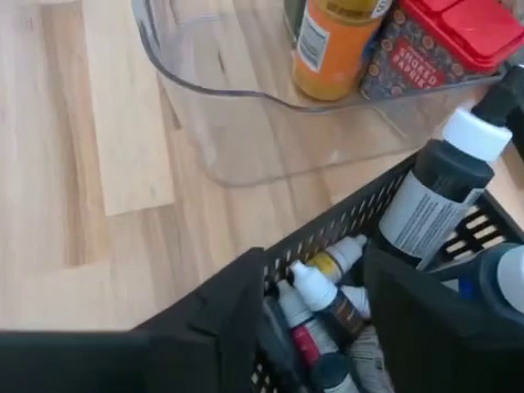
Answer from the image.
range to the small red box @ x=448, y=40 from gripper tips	14.8 centimeters
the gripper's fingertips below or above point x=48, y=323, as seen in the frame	above
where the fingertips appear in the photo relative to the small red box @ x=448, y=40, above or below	below
